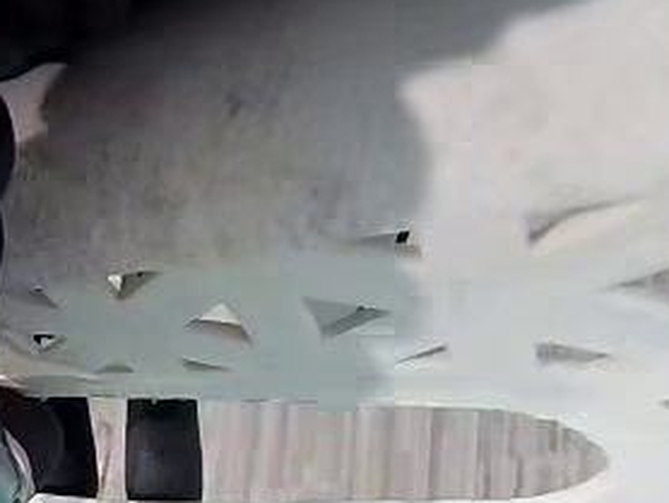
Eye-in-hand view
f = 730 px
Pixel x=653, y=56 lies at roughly 5.5 cm from the camera.
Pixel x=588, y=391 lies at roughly 7.4 cm from the camera.
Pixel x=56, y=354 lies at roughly 8.4 cm from the camera.
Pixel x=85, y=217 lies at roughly 6.8 cm from the camera.
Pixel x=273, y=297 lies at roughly 6.9 cm from the camera.
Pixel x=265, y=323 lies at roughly 7.2 cm from the camera.
